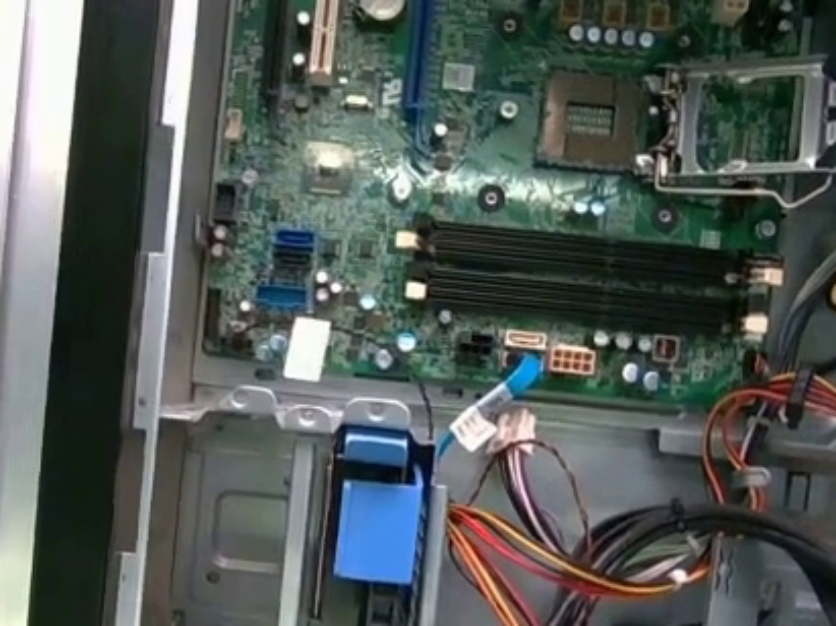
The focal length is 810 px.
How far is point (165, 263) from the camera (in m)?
0.202
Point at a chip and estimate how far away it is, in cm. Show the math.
Location: (592, 110)
Edges: (544, 116), (639, 127)
Size in pixels = √((639 - 544)² + (127 - 116)²) = 96 px
Real size ≈ 4.1 cm
Distance = focal length · real size / size in pixels = 810 · 4.1 / 96 = 34.6 cm
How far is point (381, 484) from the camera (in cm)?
21.1
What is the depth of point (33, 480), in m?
0.376
